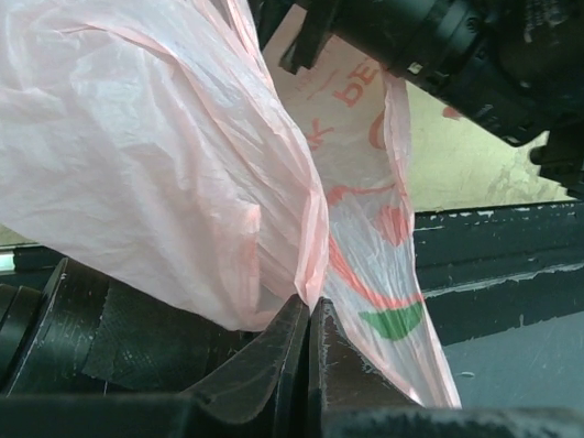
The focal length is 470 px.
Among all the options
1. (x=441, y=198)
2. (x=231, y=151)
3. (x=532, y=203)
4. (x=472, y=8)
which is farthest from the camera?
(x=532, y=203)

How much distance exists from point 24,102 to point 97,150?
0.026m

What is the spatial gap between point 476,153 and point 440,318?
14.0cm

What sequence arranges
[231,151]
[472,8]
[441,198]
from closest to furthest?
[231,151]
[472,8]
[441,198]

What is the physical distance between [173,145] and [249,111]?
0.026 m

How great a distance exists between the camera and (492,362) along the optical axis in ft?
1.334

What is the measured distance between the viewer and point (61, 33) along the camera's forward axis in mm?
150

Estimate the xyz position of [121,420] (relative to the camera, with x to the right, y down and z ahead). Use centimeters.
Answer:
(-1.2, 1.4, 3.3)

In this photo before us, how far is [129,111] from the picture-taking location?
5.90 inches

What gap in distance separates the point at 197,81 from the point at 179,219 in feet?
0.142

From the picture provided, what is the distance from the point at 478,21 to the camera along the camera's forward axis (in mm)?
178

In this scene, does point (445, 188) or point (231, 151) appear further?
point (445, 188)

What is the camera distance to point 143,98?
0.149 m

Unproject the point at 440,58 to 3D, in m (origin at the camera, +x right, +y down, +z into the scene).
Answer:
(0.061, -0.065, 0.189)

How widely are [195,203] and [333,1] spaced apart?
9.3 cm

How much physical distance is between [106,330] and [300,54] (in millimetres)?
140

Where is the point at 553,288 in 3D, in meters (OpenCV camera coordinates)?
(0.252, 0.067, 0.430)

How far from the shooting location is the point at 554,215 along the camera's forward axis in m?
0.424

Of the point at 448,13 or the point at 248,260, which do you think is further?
the point at 448,13

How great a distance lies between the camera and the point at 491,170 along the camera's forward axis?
391 mm

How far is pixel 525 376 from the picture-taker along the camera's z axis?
1.403 ft

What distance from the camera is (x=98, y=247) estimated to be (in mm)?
164

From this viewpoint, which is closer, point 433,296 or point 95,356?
point 95,356
